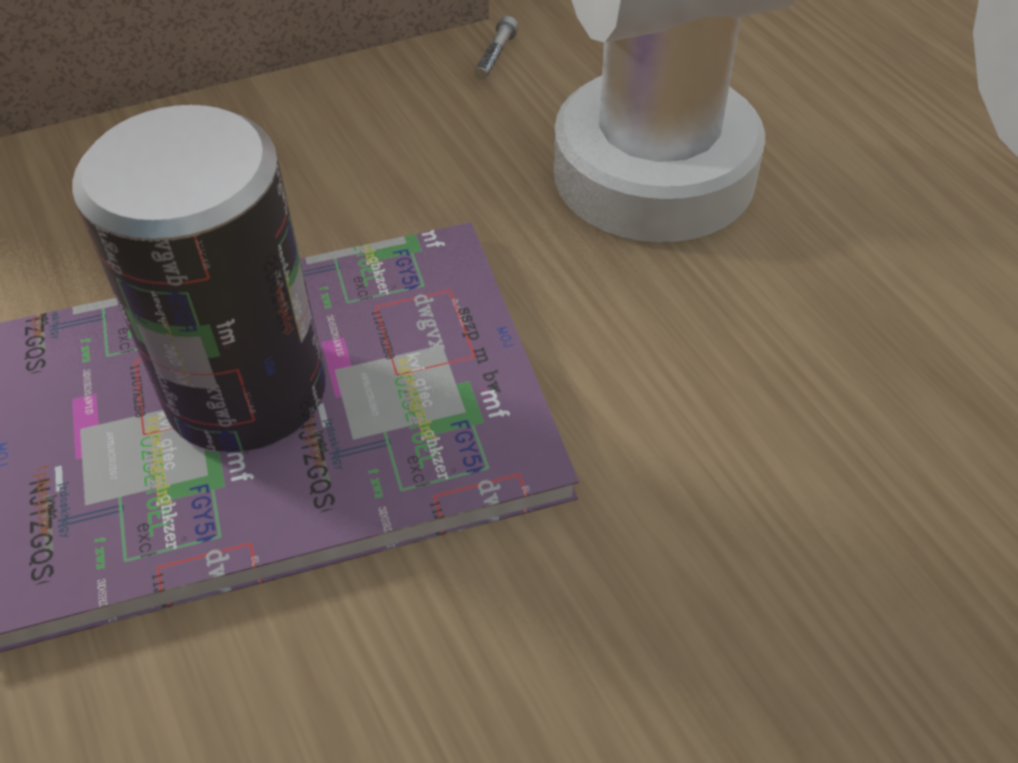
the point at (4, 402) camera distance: 44.4 centimetres
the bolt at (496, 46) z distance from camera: 60.7 centimetres
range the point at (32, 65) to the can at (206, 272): 28.3 centimetres
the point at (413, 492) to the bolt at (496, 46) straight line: 30.3 centimetres
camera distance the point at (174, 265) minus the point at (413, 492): -7.1 centimetres
